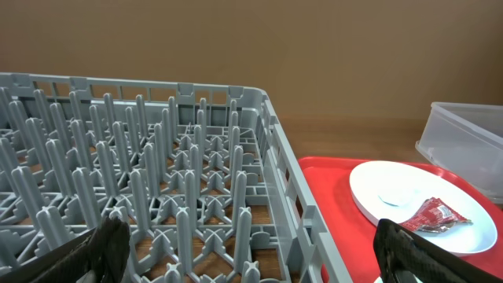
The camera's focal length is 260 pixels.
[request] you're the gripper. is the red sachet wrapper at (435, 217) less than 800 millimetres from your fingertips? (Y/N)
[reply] Y.
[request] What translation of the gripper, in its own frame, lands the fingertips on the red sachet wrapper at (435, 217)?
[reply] Right by 245 millimetres, down by 166 millimetres and forward by 188 millimetres.
